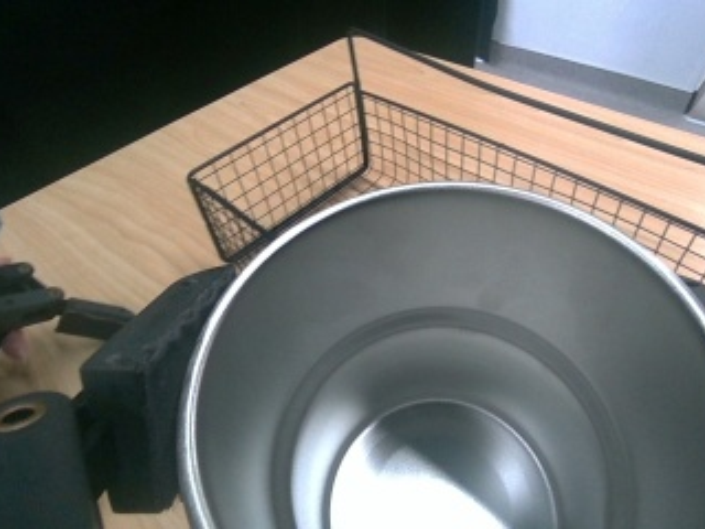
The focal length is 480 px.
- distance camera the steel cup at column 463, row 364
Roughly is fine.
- Approx. 10cm.
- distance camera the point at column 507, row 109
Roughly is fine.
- Approx. 46cm.
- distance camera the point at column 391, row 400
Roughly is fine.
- Approx. 10cm.
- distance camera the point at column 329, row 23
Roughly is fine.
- Approx. 129cm.
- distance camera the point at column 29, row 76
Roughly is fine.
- Approx. 96cm.
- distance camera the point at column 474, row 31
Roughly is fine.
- Approx. 129cm.
